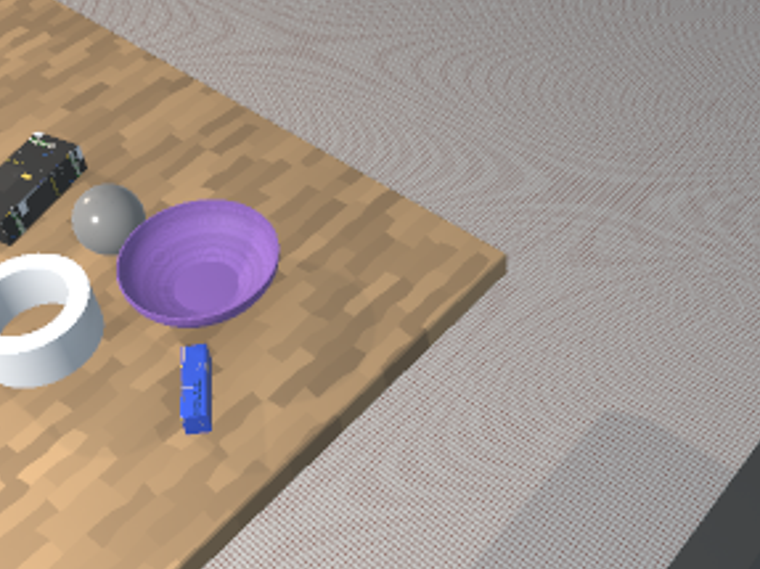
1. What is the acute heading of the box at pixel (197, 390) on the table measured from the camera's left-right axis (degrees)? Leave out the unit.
83
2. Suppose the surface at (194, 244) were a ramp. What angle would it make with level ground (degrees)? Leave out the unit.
29
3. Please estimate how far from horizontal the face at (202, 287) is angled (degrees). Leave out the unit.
0
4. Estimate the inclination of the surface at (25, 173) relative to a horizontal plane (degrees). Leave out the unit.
1
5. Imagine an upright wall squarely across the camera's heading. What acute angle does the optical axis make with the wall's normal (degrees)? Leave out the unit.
49
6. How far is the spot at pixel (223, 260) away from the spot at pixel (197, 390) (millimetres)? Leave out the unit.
164
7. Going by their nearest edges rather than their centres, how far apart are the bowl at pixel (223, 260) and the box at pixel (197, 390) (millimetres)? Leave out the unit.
16
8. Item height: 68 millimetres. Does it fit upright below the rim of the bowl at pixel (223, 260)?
no
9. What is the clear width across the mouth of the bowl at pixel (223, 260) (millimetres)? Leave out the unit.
141
